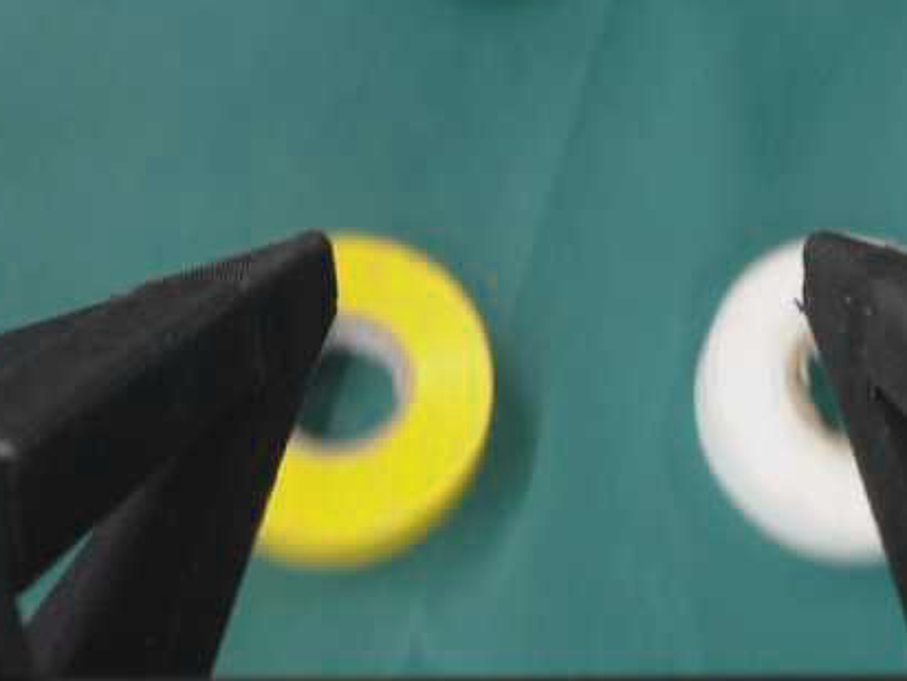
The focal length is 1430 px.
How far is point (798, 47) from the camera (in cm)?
42.0
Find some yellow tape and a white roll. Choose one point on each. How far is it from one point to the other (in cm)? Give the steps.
Yellow tape: pixel (351, 501), depth ≈ 32.4 cm
White roll: pixel (787, 468), depth ≈ 33.9 cm
Offset across the image ≈ 10.1 cm
Depth offset = 33.9 - 32.4 = 1.5 cm
Straight-line distance = sqrt(offset across the image^2 + depth offset^2) = sqrt(10.1^2 + 1.5^2) = 10.2 cm
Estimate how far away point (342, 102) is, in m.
0.39
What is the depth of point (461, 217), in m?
0.38
